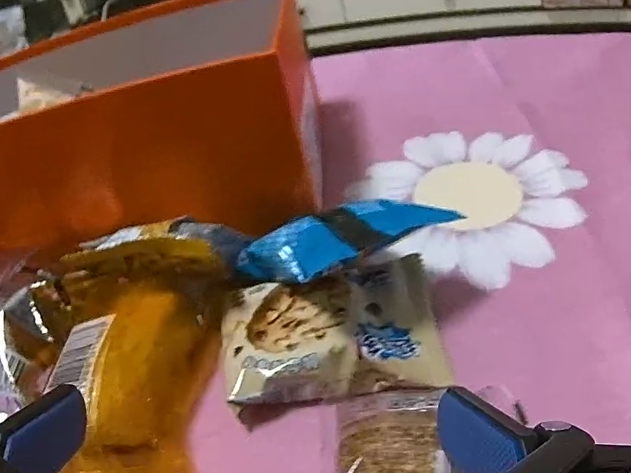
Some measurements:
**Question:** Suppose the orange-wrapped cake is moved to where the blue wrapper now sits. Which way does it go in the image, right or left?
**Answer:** right

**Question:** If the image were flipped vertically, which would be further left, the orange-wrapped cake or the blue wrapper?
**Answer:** the orange-wrapped cake

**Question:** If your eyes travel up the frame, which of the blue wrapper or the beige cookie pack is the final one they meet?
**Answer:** the blue wrapper

